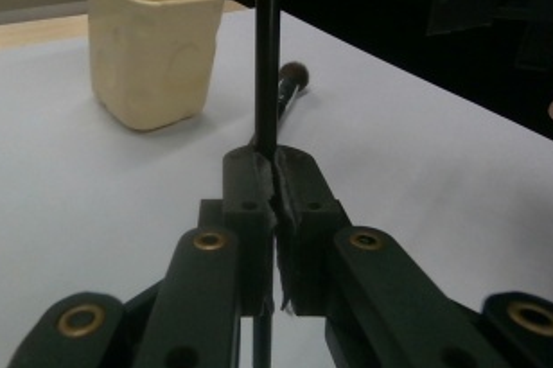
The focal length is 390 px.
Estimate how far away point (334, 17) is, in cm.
101.4
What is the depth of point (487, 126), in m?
0.450
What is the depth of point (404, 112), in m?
0.436
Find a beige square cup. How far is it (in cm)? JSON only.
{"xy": [155, 8], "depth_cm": 24.9}
